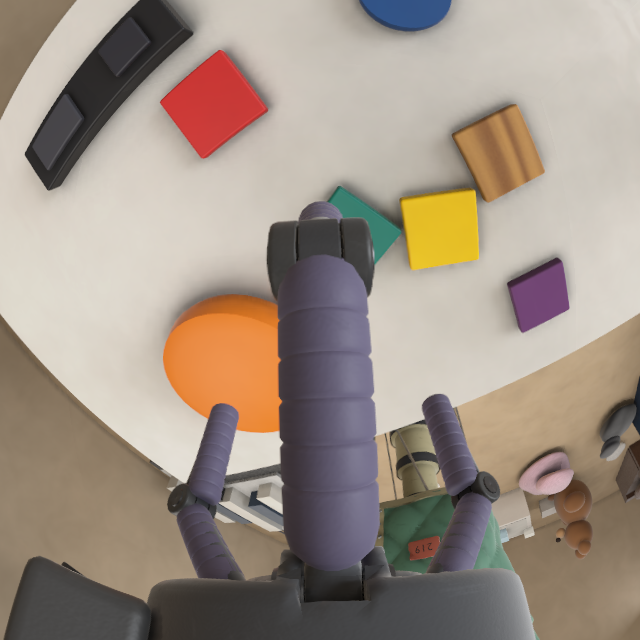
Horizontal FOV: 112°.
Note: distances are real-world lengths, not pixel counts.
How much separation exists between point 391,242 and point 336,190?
2.10 inches

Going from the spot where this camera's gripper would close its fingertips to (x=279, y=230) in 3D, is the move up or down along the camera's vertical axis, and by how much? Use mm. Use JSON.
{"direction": "up", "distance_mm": 31}

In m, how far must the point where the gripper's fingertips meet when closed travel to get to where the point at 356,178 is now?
0.139

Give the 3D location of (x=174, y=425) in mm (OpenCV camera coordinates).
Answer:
(-193, 140, 387)

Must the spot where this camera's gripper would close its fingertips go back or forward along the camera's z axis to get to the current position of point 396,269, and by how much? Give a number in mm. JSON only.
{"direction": "forward", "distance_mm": 114}

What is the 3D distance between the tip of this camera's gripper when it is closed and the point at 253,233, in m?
0.144

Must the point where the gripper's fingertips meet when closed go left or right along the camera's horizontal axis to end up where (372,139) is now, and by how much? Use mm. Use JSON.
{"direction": "right", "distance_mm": 32}

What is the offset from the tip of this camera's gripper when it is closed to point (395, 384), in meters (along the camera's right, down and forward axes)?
(0.072, 0.047, 0.182)

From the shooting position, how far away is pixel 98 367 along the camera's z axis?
34.0 cm

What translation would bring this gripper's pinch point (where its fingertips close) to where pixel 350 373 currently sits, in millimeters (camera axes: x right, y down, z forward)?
(1, -10, -91)

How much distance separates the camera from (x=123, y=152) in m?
0.201

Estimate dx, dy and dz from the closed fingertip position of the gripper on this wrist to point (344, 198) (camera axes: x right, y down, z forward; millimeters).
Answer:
(13, -98, 76)

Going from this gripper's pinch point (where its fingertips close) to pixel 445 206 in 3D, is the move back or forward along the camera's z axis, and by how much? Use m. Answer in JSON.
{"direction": "forward", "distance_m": 0.073}

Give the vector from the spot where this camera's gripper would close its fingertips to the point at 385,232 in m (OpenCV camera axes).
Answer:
(0.043, -0.078, 0.088)

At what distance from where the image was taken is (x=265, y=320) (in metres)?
0.247

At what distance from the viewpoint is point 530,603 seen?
229.2cm

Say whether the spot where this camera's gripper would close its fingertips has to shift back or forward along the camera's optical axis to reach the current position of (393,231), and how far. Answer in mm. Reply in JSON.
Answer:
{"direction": "forward", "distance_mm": 87}

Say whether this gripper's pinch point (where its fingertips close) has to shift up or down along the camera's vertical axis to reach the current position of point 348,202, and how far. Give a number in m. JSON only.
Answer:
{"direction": "up", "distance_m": 0.096}
